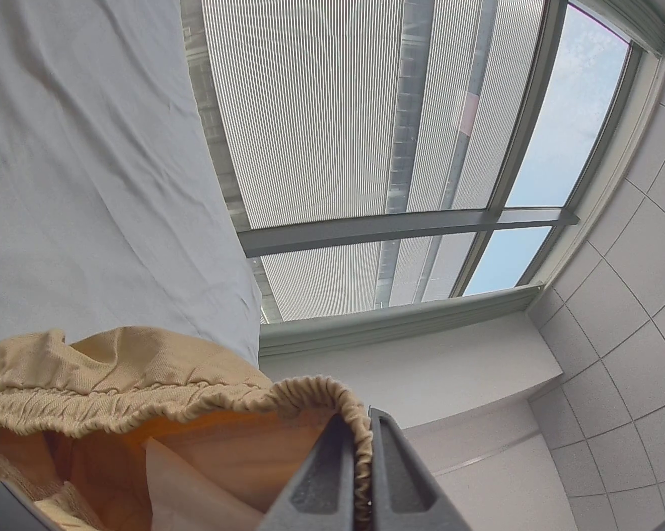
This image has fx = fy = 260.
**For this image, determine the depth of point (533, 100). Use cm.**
103.4 centimeters.

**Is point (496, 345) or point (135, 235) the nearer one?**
Point (135, 235).

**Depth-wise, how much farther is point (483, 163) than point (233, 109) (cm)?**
36.1 centimeters.

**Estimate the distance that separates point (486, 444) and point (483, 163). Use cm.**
260.4 centimeters.

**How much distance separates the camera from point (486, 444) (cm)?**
201.2 centimeters.

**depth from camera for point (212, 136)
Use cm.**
108.8 centimeters.

